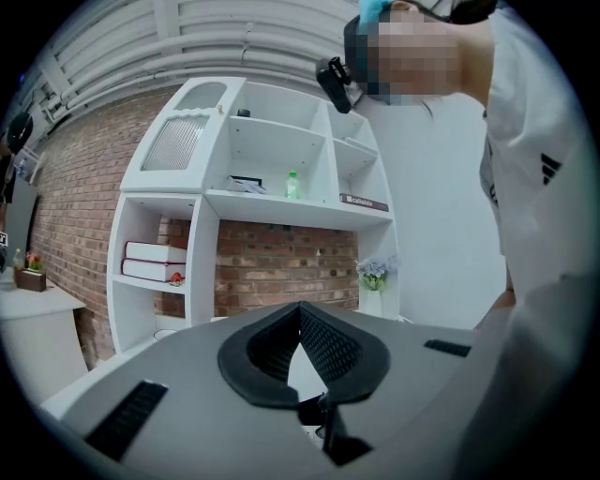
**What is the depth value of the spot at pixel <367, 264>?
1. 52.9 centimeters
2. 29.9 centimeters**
1.

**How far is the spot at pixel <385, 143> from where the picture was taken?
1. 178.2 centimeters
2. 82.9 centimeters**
2.

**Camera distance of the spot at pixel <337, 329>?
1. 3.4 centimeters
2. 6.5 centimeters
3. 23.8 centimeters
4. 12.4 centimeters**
2.

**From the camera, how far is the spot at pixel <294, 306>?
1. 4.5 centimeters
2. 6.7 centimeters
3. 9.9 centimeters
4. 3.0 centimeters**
3.

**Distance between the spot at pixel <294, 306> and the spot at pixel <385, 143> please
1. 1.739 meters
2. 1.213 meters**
2.

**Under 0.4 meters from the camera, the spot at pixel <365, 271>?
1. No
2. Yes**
1.

